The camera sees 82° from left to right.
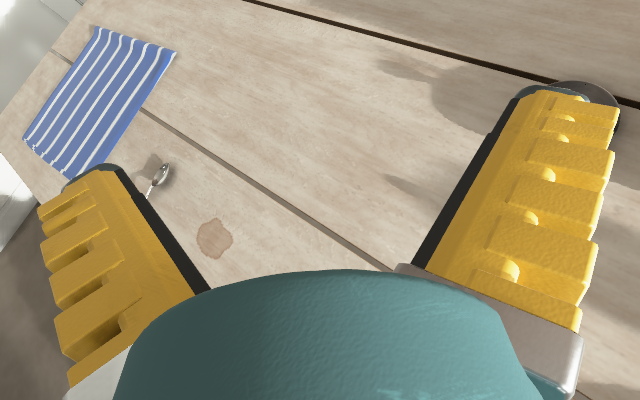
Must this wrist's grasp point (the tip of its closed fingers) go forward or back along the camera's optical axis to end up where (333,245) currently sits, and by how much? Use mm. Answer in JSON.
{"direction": "forward", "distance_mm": 347}

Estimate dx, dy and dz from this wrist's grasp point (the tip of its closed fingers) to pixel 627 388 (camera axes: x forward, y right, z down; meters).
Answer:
(0.196, 0.262, 0.170)

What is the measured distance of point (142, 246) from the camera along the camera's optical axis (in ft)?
0.269

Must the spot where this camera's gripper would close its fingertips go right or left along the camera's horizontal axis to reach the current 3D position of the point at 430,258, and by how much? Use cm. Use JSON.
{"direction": "right", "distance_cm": 2.2}

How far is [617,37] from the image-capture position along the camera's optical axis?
0.415 m

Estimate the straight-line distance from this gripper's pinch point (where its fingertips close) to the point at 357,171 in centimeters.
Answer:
37.4

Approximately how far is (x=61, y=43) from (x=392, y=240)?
3.337ft

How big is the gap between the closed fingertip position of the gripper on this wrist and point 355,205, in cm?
35.7

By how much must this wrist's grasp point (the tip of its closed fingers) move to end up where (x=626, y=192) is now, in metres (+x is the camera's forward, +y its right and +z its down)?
(0.244, 0.300, 0.003)

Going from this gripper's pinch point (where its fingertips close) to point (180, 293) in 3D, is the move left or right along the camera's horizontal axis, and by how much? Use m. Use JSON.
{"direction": "left", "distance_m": 0.025}

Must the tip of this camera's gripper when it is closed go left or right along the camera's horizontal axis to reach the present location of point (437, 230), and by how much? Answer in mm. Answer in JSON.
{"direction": "right", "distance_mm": 25}

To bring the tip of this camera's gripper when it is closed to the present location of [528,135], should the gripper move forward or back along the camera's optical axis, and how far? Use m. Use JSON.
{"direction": "back", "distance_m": 0.034}

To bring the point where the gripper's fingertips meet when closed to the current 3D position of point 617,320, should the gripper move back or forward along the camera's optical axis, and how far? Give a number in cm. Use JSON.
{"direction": "forward", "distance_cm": 21.4}

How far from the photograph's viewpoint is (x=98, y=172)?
0.353ft

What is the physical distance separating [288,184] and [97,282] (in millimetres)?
448

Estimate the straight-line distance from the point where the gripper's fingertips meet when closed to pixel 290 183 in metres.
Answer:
0.407

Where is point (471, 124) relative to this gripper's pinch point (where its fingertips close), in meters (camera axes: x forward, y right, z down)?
(0.330, 0.184, -0.080)

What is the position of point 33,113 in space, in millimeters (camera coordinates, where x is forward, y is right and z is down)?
(887, -685, -207)

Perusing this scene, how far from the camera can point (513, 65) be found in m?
0.452

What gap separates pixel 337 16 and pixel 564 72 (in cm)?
34.0
